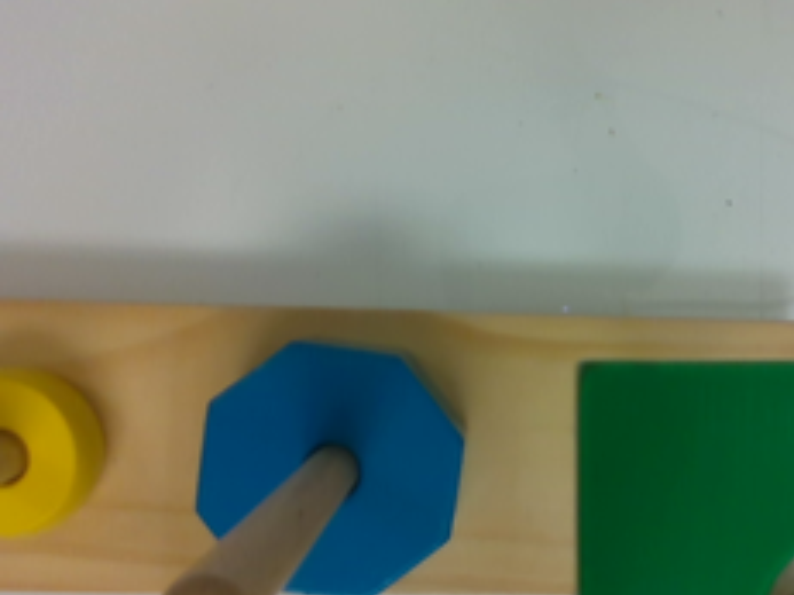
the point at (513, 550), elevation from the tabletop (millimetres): 18
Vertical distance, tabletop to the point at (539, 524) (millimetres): 19
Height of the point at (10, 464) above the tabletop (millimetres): 45
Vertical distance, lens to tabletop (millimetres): 336
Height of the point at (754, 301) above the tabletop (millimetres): 0
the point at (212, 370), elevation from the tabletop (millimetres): 19
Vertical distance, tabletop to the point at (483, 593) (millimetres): 17
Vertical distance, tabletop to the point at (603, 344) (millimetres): 19
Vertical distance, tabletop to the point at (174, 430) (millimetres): 19
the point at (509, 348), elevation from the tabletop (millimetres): 20
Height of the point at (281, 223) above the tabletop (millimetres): 0
